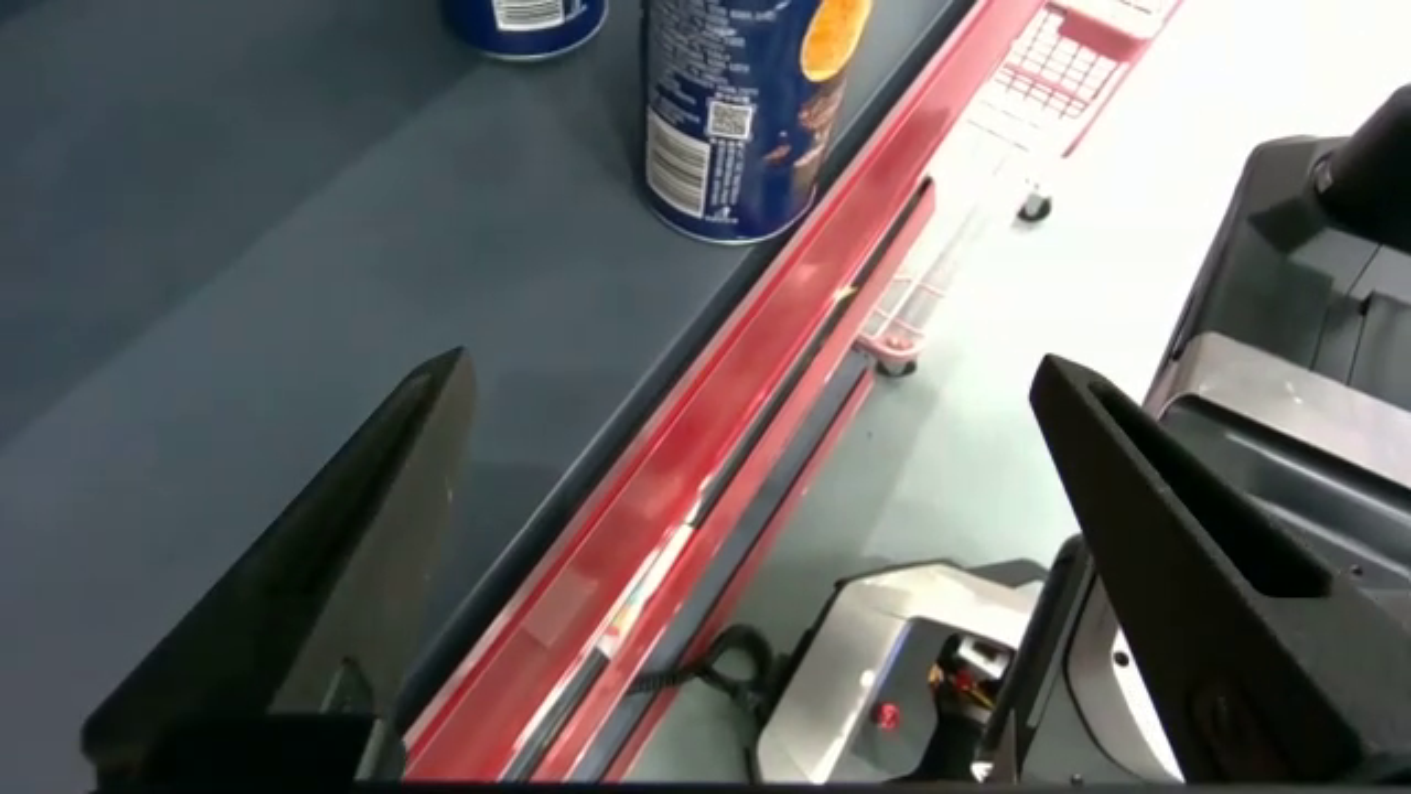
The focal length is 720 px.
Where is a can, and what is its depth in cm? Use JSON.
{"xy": [746, 58], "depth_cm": 19.4}
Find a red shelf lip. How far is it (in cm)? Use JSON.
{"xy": [481, 715], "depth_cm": 19.6}
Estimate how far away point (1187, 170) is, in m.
1.597
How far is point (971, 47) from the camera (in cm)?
32.7
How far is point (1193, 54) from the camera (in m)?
1.747
